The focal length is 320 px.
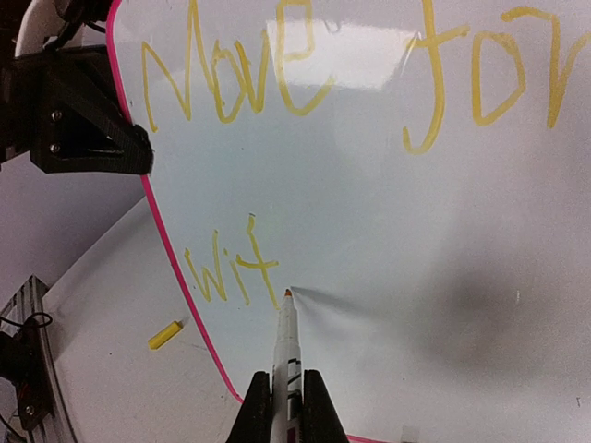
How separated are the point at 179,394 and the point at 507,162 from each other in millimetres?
322

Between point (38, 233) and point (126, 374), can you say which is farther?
point (38, 233)

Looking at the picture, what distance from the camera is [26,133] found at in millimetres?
138

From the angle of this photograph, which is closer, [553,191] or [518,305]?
[553,191]

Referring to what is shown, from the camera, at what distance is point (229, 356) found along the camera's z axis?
8.14 inches

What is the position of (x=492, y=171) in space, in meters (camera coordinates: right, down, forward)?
(0.068, -0.017, 0.090)

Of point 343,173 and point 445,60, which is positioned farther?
point 343,173

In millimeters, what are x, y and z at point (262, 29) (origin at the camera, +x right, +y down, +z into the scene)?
(-9, -71, 102)

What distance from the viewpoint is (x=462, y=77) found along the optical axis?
82mm

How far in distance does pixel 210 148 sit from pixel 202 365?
23.8 cm

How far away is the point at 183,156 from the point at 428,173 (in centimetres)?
10.9

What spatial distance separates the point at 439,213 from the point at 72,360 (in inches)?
18.30

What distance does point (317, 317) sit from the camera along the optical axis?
0.15m

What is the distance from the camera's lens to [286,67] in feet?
0.35

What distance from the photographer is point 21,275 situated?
0.44m

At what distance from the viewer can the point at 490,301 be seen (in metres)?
0.11

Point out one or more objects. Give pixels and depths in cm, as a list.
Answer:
- upright whiteboard [416, 278]: 12.0 cm
- marker [287, 346]: 11.4 cm

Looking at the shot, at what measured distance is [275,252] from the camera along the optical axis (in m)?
0.15
